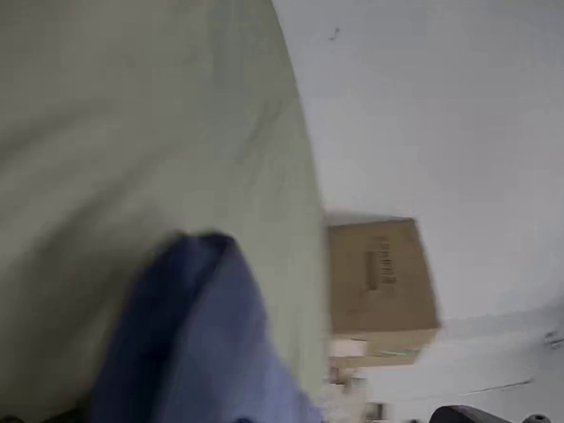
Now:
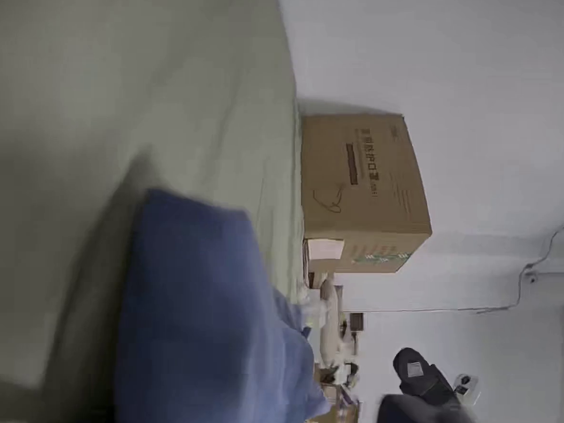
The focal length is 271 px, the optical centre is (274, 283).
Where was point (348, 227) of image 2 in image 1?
[369, 330]
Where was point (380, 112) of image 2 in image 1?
[395, 218]
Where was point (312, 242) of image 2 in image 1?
[336, 342]
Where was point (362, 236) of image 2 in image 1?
[381, 336]
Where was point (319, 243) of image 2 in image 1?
[343, 343]
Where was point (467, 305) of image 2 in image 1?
[490, 385]
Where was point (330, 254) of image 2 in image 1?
[353, 352]
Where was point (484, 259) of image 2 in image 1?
[504, 337]
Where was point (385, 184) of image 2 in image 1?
[399, 287]
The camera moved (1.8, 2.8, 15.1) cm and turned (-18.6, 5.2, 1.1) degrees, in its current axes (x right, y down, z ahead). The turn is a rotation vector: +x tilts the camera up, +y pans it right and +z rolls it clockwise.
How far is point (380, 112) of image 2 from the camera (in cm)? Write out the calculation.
Match in image 1: (395, 218)
Lens distortion: too large to triangulate
Depth ≈ 102.4 cm
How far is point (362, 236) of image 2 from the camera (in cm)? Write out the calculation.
Match in image 1: (381, 336)
Lens distortion: too large to triangulate
Depth ≈ 95.8 cm
